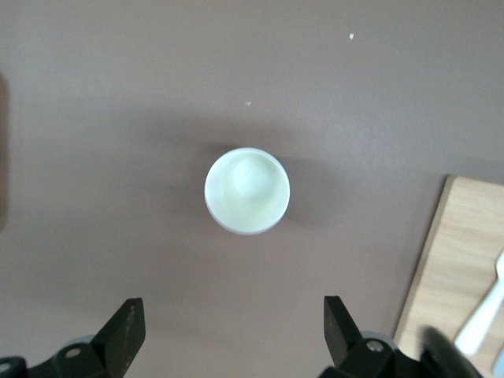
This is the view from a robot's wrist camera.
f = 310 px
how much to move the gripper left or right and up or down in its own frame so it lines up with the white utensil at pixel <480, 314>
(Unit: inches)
10.2 in right; 3.7 in down
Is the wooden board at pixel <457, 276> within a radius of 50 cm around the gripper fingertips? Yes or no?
yes
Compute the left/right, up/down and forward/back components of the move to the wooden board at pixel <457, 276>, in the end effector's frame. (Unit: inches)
9.1 in right; 2.1 in down; 6.1 in forward
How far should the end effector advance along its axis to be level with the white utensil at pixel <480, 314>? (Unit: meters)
approximately 0.153 m
